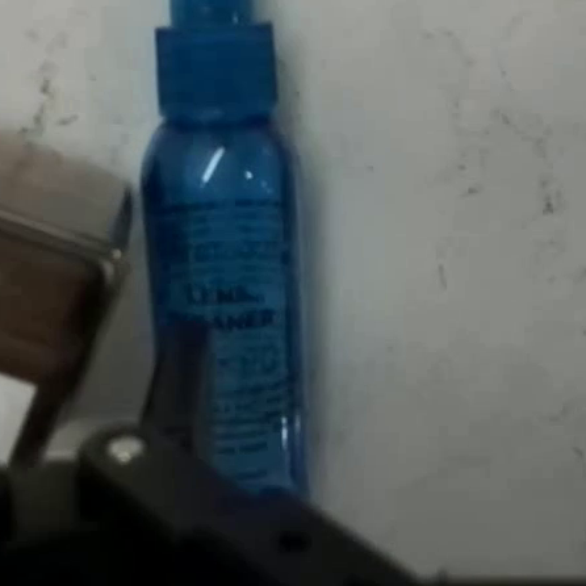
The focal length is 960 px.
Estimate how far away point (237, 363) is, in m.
0.20
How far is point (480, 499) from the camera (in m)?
0.24
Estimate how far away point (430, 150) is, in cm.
21.2
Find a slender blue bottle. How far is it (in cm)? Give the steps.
Location: (218, 185)
Edge pixels: (143, 202), (294, 196)
Size in pixels = √((294 - 143)² + (202 - 196)²) = 151 px
Actual size ≈ 3.0 cm
Depth = focal length · actual size / size in pixels = 960 · 3.0 / 151 = 19.1 cm
